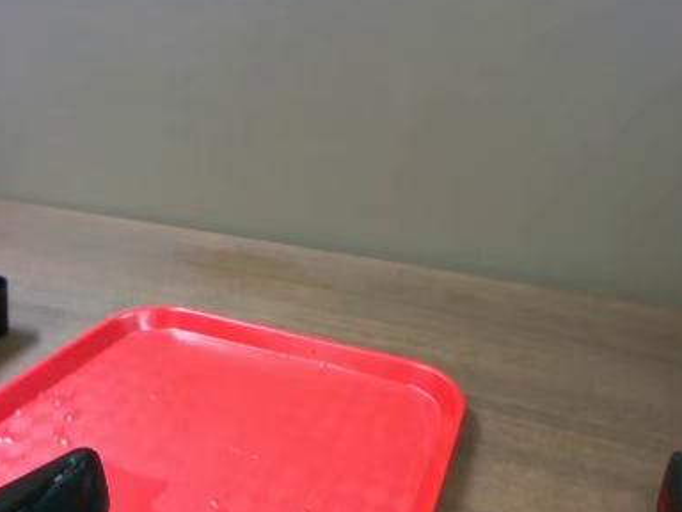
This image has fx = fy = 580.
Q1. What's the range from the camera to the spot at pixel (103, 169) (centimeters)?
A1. Around 74.4 centimeters.

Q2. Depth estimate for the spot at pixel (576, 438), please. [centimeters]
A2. That's 38.1 centimeters.

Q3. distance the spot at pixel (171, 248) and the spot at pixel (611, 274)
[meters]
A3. My estimate is 0.481 meters.

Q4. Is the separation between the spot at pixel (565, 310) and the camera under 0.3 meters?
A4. no

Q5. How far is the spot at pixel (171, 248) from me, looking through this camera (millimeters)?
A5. It's 669 millimeters away.

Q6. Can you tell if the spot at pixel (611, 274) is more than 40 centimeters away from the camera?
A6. yes

